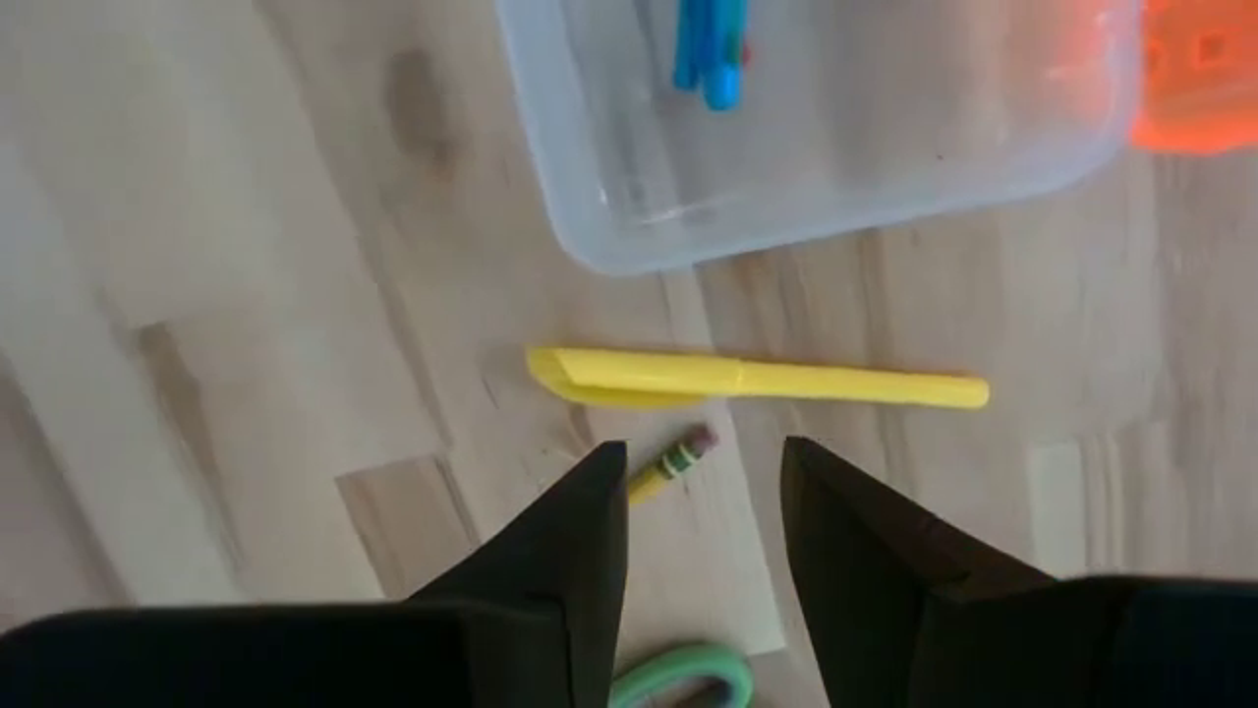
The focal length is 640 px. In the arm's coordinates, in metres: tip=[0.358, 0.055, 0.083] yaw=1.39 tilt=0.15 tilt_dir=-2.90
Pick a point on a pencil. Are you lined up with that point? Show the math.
Pencil: at (669, 467)
Spot straight below the gripper: (693, 355)
Gap right in the image ≈ -0.008 m
Gap up in the image ≈ -0.036 m
Image right, in the arm's axes = (cos(yaw), sin(yaw)) = (cos(1.39), sin(1.39)) = (0.180, 0.984)
Image up, in the arm's axes = (-sin(yaw), cos(yaw)) = (-0.984, 0.180)
Move = gap right × image right + gap up × image up = -0.008 × (0.180, 0.984) + (-0.036) × (-0.984, 0.180) = (0.034, -0.014) m
Target = tip + move = (0.358, 0.055) + (0.034, -0.014) = (0.392, 0.041) m
Length of the move = √(0.034² + (-0.014)²) = 0.037 m
Lined up (within 0.02 m)? 0.037 ≥ 0.02, so no
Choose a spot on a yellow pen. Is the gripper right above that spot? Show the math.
Yellow pen: at (757, 378)
Spot straight below the gripper: (693, 355)
Gap right in the image ≈ 0.019 m
Gap up in the image ≈ -0.007 m
Image right, in the arm's axes = (cos(yaw), sin(yaw)) = (cos(1.39), sin(1.39)) = (0.180, 0.984)
Image up, in the arm's axes = (-sin(yaw), cos(yaw)) = (-0.984, 0.180)
Move = gap right × image right + gap up × image up = 0.019 × (0.180, 0.984) + (-0.007) × (-0.984, 0.180) = (0.010, 0.017) m
Target = tip + move = (0.358, 0.055) + (0.010, 0.017) = (0.368, 0.072) m
Length of the move = √(0.010² + 0.017²) = 0.01972 m
Lined up (within 0.02 m)? 0.01972 < 0.02, so yes
